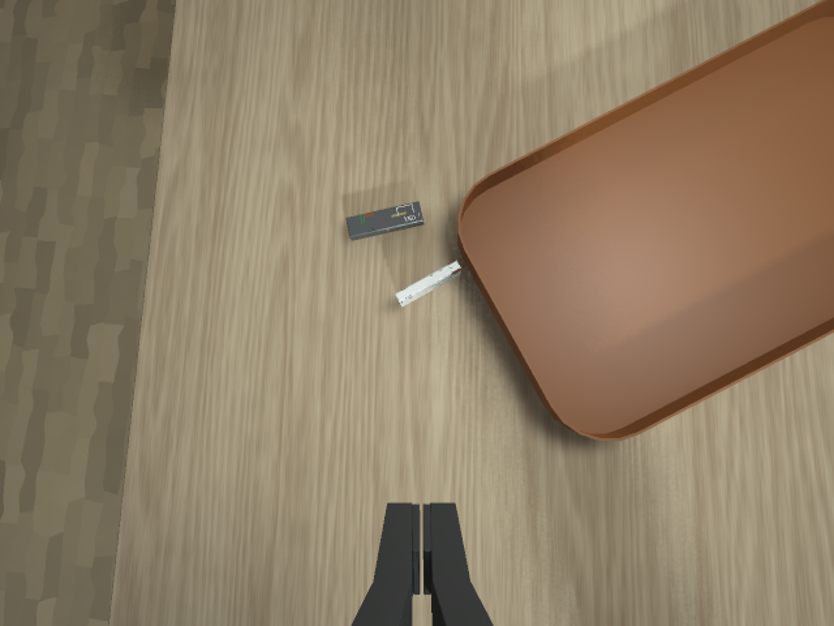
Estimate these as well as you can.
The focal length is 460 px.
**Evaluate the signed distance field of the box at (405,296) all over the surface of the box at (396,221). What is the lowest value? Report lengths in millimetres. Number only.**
41

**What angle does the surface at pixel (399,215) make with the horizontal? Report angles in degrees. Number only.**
0

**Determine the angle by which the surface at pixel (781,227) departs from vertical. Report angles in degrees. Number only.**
90

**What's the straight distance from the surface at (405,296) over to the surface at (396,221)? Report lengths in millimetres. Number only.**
62

